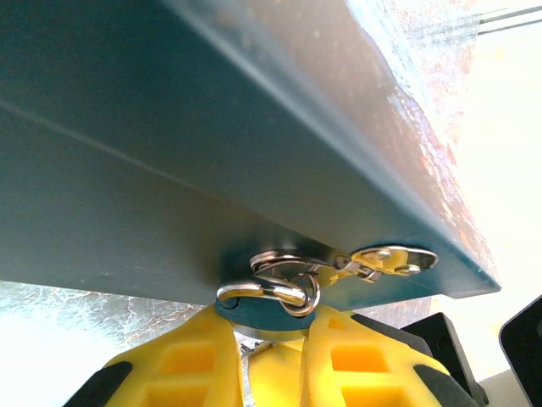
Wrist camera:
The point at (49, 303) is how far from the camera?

Approx. 14.1 centimetres.

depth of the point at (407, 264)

Approx. 6.6 centimetres.

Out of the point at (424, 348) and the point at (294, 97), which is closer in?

The point at (294, 97).

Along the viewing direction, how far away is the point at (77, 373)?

Approx. 15.2 centimetres.

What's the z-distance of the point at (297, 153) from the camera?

Approx. 4.1 centimetres.

